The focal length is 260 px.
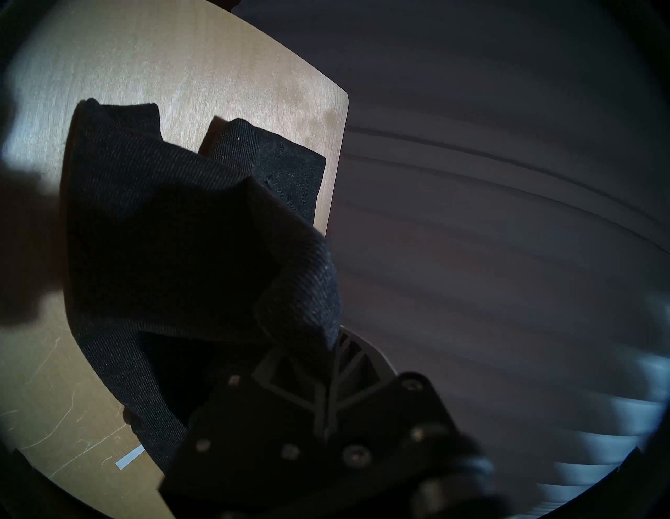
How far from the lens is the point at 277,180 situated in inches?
10.42

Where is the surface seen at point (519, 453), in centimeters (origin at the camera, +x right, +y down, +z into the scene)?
(88.4, 91.3, 93.9)

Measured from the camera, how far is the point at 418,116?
75.0 cm

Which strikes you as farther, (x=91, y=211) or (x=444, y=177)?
(x=444, y=177)

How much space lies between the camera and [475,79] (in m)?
0.650

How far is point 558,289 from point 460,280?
331 millimetres

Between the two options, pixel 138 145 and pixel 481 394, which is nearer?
pixel 138 145

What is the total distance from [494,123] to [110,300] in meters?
0.915

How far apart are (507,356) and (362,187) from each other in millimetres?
834

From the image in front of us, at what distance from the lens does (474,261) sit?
832 mm

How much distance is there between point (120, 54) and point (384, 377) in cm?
20.0

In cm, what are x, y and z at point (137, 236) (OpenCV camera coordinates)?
(-9.7, -1.1, 11.9)

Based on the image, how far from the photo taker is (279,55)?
0.701ft

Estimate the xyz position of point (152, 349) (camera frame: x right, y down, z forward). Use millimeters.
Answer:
(-101, 52, 133)

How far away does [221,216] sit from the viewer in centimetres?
14.7

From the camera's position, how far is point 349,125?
0.844 meters

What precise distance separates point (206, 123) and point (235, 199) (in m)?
0.076

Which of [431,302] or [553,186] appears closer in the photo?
[553,186]

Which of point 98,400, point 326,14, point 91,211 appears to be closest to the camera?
point 91,211

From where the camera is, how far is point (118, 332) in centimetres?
11.9

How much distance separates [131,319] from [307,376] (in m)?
0.101

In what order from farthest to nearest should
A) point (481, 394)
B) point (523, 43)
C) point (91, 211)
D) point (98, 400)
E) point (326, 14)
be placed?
point (481, 394)
point (326, 14)
point (523, 43)
point (98, 400)
point (91, 211)

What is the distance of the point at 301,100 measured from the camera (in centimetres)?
26.8
